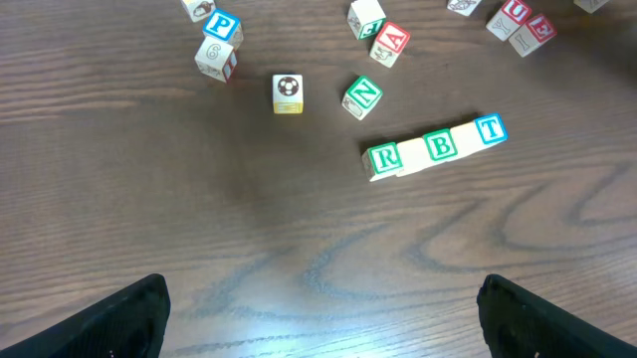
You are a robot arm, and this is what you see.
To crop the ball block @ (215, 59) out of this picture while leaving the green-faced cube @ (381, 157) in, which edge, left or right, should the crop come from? left
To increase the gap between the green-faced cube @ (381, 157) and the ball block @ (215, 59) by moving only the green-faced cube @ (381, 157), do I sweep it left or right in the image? right
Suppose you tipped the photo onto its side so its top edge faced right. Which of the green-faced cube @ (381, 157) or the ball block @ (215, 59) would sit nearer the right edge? the ball block
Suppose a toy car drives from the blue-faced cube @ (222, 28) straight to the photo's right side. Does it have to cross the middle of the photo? yes
